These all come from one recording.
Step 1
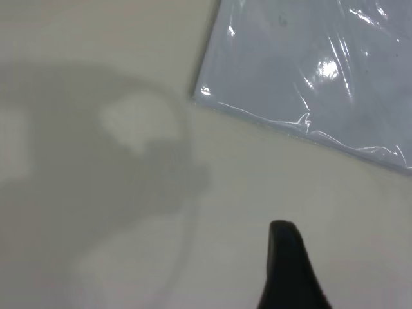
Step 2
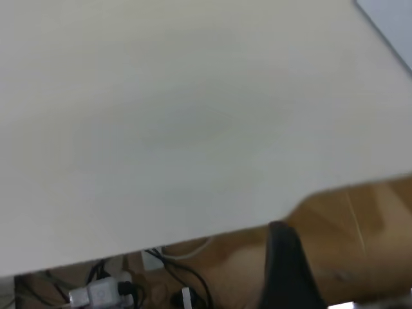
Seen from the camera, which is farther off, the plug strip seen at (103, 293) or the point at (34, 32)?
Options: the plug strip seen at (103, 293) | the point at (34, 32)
the plug strip seen at (103, 293)
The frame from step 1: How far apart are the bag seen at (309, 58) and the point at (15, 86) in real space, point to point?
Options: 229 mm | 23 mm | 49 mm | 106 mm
229 mm
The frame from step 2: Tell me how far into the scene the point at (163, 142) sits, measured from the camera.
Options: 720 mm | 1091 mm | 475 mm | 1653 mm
475 mm
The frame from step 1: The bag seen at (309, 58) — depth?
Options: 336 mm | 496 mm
336 mm
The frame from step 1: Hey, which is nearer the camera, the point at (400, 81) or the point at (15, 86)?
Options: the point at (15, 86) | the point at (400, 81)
the point at (15, 86)
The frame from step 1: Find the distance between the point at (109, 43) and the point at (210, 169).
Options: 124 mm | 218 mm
124 mm
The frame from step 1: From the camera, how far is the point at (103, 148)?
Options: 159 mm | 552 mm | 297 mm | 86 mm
297 mm
